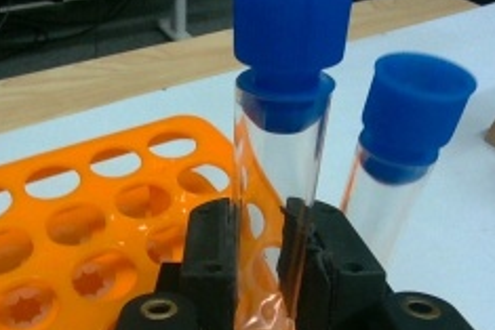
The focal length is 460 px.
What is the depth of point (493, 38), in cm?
37.8
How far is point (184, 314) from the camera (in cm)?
6.9
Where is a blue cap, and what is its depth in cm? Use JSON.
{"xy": [422, 87], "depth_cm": 7.3}
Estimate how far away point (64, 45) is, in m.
1.671
